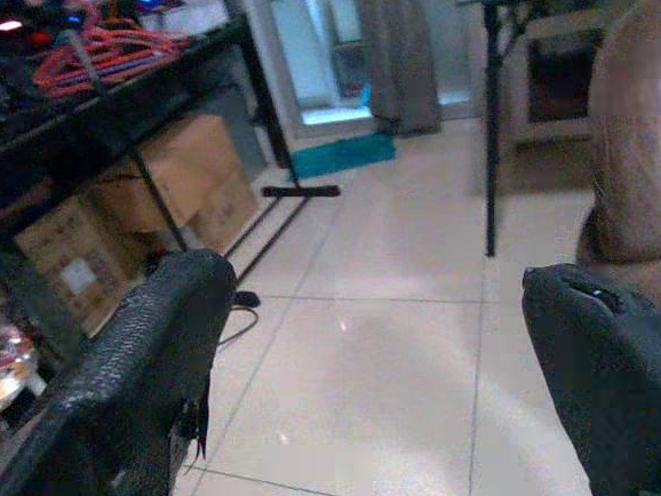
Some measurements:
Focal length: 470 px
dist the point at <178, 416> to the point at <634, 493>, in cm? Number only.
6.7
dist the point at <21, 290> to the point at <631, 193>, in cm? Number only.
116.2
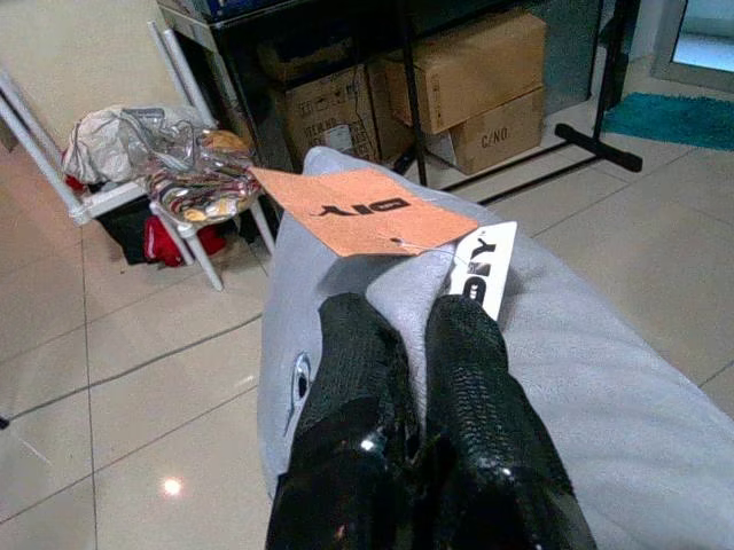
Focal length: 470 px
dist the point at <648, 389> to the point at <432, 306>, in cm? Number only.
7.8
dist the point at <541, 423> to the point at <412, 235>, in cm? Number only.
6.2
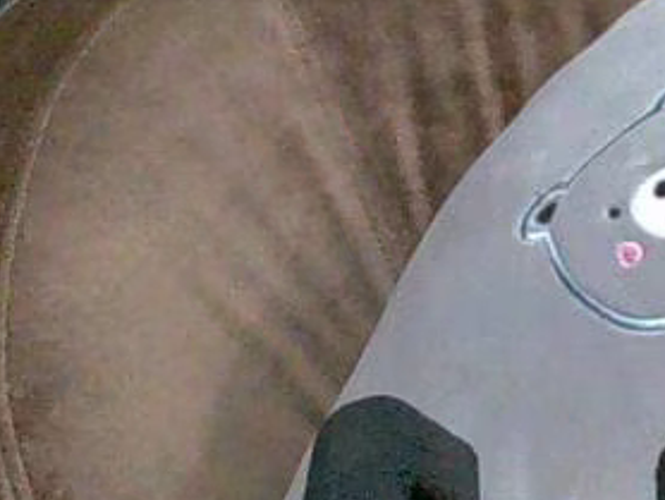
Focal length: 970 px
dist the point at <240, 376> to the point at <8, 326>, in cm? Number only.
11.8
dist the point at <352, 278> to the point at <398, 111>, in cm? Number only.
9.9
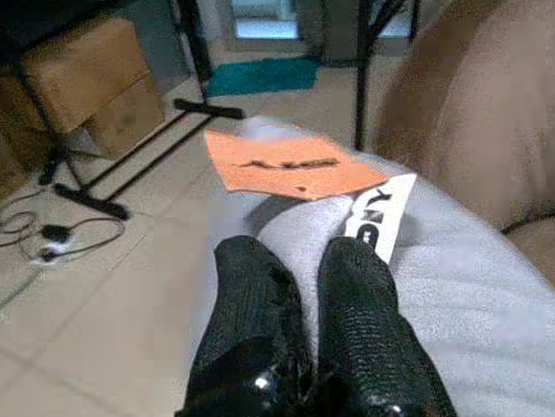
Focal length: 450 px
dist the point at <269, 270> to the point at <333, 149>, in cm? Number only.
7.3
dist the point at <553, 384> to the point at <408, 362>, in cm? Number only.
6.6
